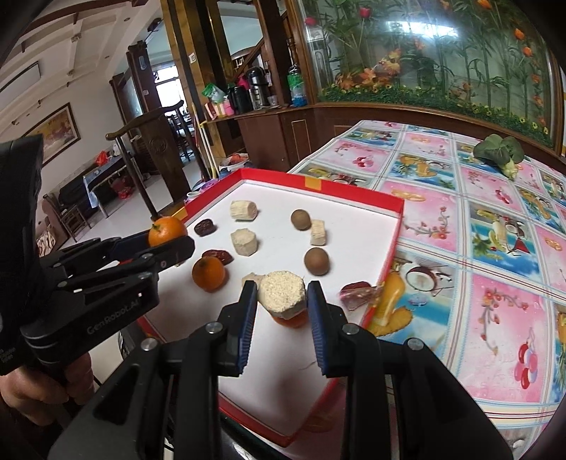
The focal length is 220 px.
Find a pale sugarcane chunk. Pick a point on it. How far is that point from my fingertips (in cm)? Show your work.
Where the fingertips would meet: at (282, 293), depth ~ 12.9 cm
Pale sugarcane chunk: at (282, 293), depth ~ 11.4 cm
Ahead = object depth - fingertip depth = 11.4 - 12.9 = -1.5 cm
Right of the fingertips ~ 0.0 cm
Down from the fingertips ~ -0.4 cm
Distance = sqrt(ahead**2 + right**2 + down**2) = sqrt((-1.5)**2 + 0.0**2 + (-0.4)**2) = 1.6 cm
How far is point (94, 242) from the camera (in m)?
0.14
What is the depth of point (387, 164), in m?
0.36
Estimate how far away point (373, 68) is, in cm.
93.5
